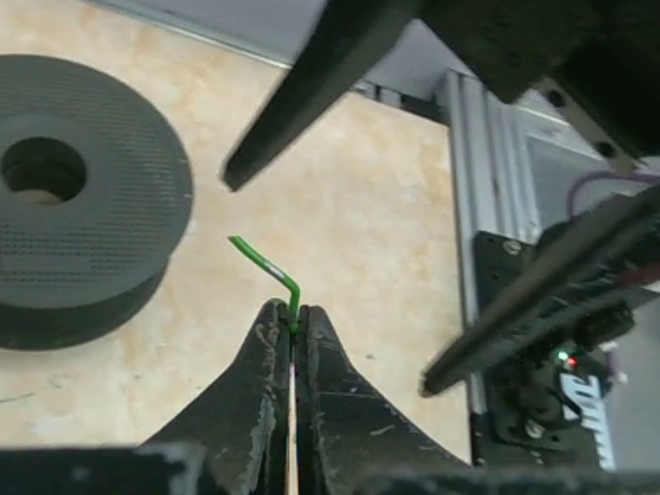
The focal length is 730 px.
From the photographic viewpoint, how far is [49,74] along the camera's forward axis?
0.502 m

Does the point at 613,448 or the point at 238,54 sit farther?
the point at 238,54

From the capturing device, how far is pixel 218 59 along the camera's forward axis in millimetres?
676

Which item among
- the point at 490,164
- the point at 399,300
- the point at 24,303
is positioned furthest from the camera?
the point at 490,164

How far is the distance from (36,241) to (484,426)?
0.362 meters

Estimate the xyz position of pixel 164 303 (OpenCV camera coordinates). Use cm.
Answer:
(-12.1, 4.1, 52.4)

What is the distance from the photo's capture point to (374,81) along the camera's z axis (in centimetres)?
79.7

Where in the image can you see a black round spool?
(27, 187)

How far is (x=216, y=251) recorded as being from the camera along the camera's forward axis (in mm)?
566

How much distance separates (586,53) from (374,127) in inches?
20.56

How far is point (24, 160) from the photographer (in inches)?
19.18

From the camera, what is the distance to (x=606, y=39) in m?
0.197

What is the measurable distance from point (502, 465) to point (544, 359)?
98 millimetres

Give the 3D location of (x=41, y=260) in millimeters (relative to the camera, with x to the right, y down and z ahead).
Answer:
(-174, 7, 429)

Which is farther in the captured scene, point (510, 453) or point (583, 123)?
point (510, 453)

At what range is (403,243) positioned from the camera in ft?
2.133

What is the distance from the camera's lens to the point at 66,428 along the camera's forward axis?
17.75 inches

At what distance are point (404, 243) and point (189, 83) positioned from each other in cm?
24.0
